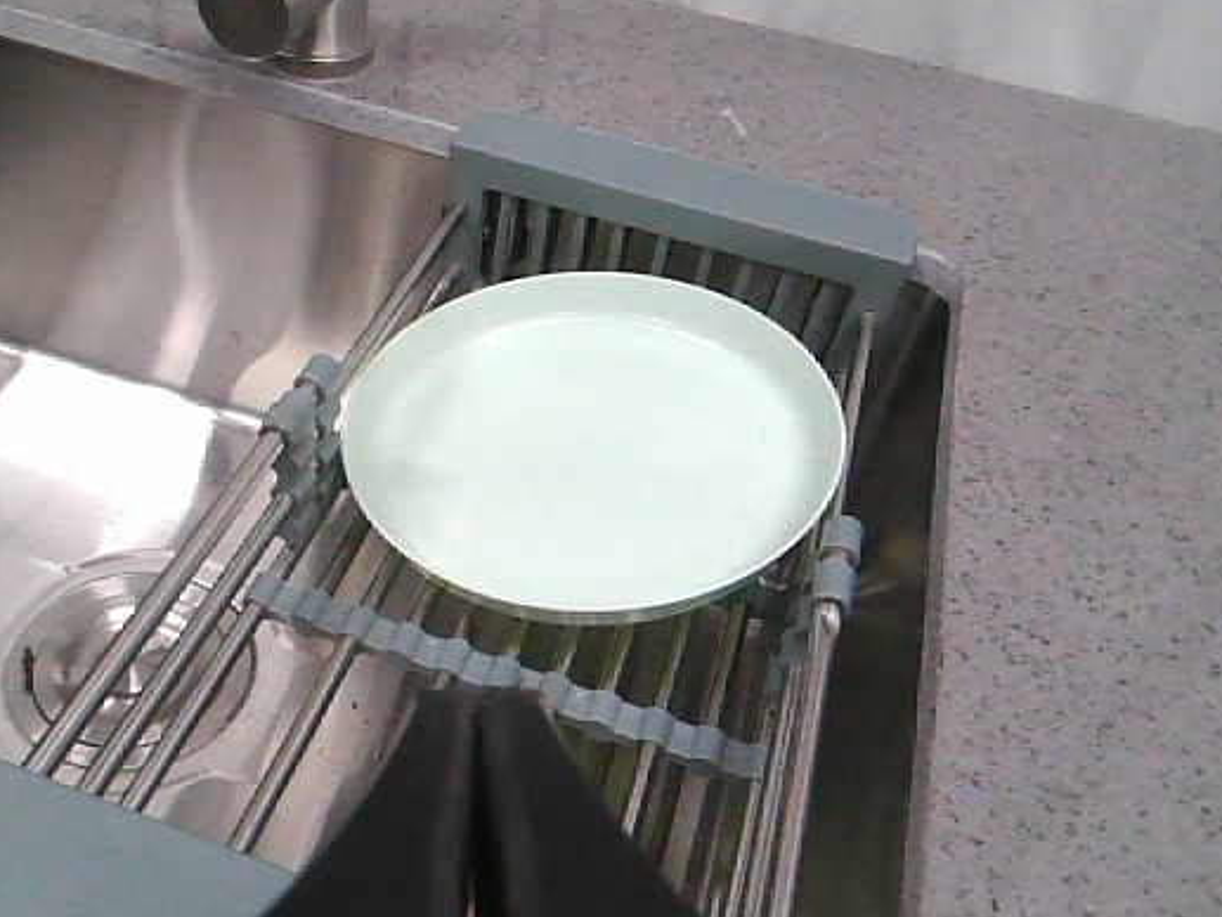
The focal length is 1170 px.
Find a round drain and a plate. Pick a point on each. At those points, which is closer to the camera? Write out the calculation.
Round drain: pixel (74, 620), depth ≈ 52.0 cm
Plate: pixel (585, 447), depth ≈ 43.0 cm
Compare the depths: 43.0 < 52.0
Closer: plate
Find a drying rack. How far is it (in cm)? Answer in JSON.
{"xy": [606, 211], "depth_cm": 47.3}
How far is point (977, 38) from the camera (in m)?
0.567
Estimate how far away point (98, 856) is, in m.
0.241
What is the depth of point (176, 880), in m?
0.238
